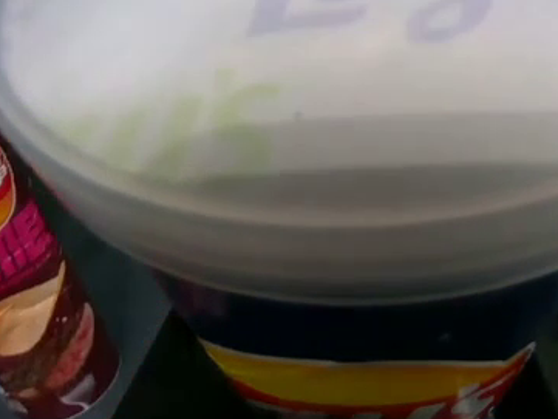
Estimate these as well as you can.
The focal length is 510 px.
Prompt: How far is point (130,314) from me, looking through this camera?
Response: 34.4 centimetres

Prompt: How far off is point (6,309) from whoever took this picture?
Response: 22.8 centimetres

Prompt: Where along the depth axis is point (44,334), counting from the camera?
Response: 24.8 centimetres

